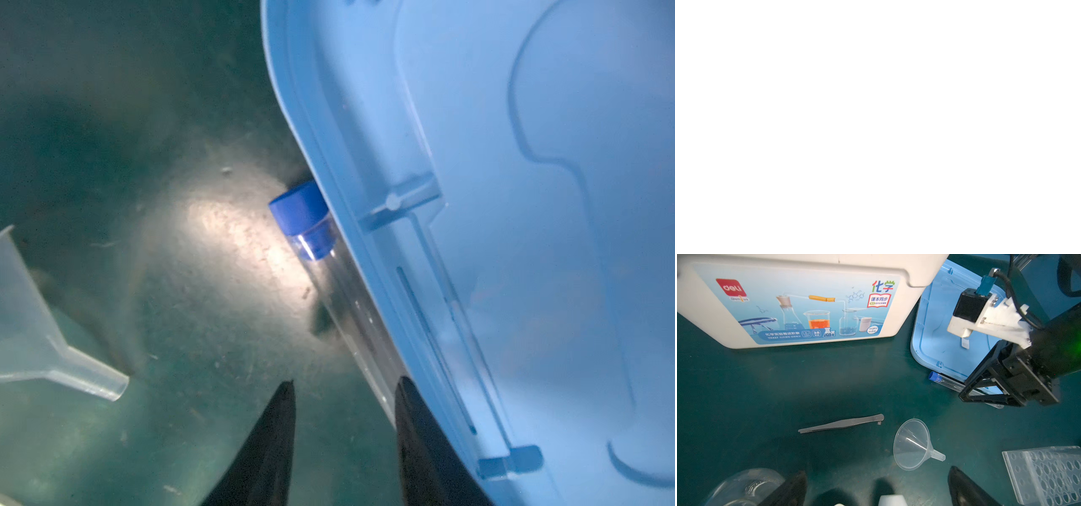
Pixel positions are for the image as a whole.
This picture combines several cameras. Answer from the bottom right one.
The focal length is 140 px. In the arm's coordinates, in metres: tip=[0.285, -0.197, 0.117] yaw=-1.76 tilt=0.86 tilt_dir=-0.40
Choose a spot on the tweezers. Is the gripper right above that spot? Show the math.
Tweezers: pixel (840, 423)
Spot straight below the gripper: (855, 464)
Offset right in the picture ≈ -0.024 m
Offset up in the picture ≈ 0.049 m
Picture right, in the arm's axes = (cos(yaw), sin(yaw)) = (cos(-1.76), sin(-1.76)) = (-0.188, -0.982)
Picture up, in the arm's axes = (-sin(yaw), cos(yaw)) = (0.982, -0.188)
Move = offset right · picture right + offset up · picture up = -0.024 · (-0.188, -0.982) + 0.049 · (0.982, -0.188) = (0.053, 0.014) m
Goal = tip + move = (0.285, -0.197) + (0.053, 0.014) = (0.338, -0.183) m
Length of the move = √(0.053² + 0.014²) = 0.055 m
Lined up (within 0.02 m)? 0.055 ≥ 0.02, so no
